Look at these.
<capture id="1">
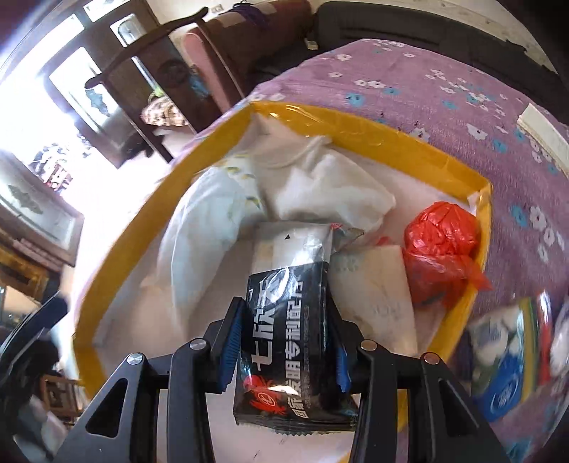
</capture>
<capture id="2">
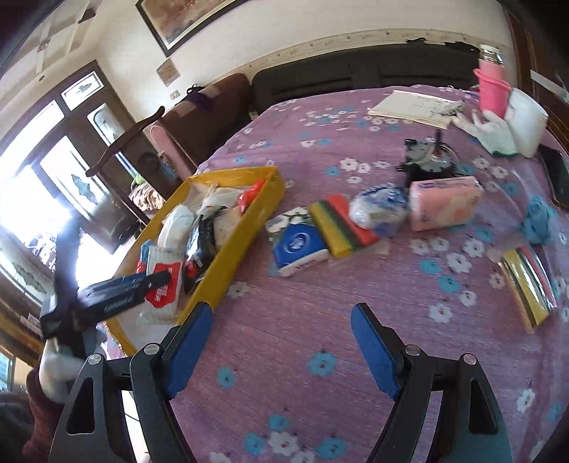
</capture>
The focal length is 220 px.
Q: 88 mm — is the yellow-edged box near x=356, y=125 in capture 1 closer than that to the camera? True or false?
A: false
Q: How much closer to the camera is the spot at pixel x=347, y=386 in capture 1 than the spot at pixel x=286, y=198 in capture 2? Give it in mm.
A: 253
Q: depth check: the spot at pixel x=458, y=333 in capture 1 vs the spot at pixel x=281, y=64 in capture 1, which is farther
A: spot at pixel x=281, y=64 in capture 1
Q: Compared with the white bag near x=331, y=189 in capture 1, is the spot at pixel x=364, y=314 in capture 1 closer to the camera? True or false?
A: true
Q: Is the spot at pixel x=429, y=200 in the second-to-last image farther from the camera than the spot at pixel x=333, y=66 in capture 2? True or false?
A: false
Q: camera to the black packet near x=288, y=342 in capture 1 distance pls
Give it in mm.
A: 88
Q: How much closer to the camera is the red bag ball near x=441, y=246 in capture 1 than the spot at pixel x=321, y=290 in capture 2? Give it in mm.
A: 111
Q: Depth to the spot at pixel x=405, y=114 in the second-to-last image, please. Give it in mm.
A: 184
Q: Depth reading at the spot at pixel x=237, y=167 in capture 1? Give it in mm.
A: 166
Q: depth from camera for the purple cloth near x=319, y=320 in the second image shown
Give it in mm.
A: 188
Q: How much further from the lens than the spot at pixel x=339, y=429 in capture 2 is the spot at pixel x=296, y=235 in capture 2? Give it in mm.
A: 107
